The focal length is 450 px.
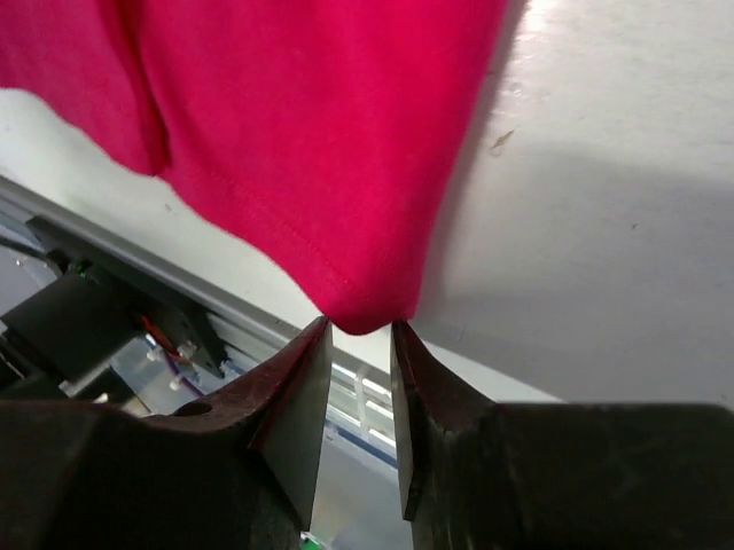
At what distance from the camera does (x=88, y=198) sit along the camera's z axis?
0.264m

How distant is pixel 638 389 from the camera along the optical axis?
0.112m

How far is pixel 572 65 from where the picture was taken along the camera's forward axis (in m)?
0.074

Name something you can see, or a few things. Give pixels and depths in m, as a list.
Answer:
- t-shirt (287, 139): 0.127 m

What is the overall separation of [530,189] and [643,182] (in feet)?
0.069

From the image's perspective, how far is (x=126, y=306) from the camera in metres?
0.300

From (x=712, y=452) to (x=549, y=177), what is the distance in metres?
0.067

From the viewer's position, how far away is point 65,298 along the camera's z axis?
0.283 m

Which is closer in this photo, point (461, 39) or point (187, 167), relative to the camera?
point (461, 39)

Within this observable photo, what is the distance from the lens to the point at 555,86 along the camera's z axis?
0.256 feet

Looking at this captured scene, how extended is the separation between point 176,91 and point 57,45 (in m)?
0.059

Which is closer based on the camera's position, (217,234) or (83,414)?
(83,414)

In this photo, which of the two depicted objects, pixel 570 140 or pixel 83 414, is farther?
pixel 570 140

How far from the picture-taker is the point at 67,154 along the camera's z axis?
238mm

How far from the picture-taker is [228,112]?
13.4cm

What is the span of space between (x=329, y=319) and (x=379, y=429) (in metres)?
0.093

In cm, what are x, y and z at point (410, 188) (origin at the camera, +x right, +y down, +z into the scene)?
(0.8, -2.1, 11.0)

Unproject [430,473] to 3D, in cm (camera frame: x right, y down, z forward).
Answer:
(0.6, 2.2, 5.0)
